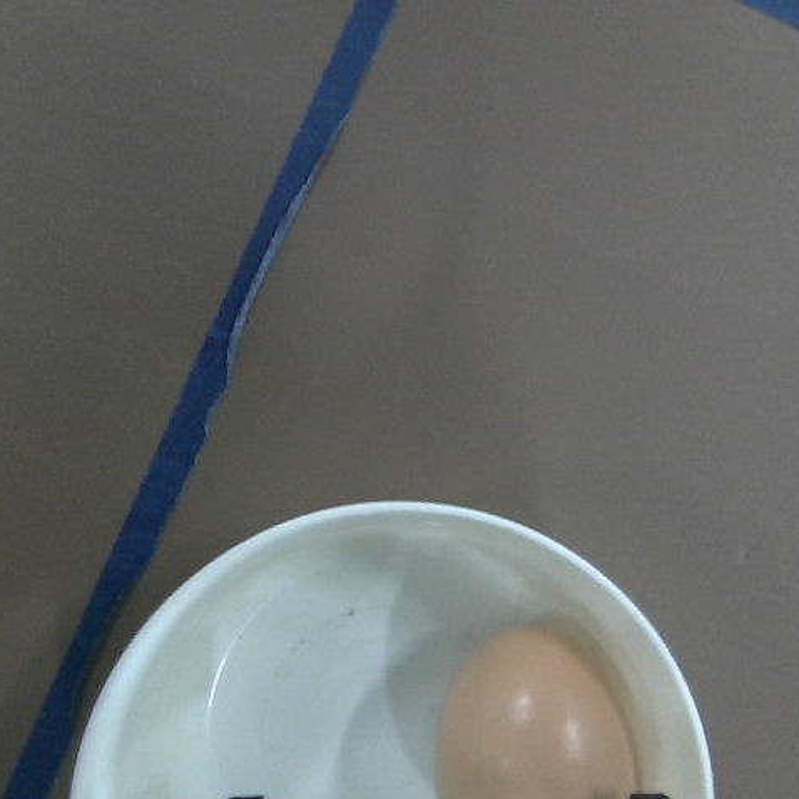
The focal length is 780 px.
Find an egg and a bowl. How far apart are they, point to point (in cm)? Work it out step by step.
Egg: pixel (555, 756), depth ≈ 17.4 cm
Bowl: pixel (288, 677), depth ≈ 19.0 cm
Difference across the image ≈ 6.3 cm
Depth difference = 19.0 − 17.4 = 1.6 cm
Total distance = √(difference across the image² + depth difference²) = √(6.3² + 1.6²) = 6.5 cm
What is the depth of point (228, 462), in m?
0.193
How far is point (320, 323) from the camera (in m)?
0.196
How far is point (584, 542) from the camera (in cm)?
19.9
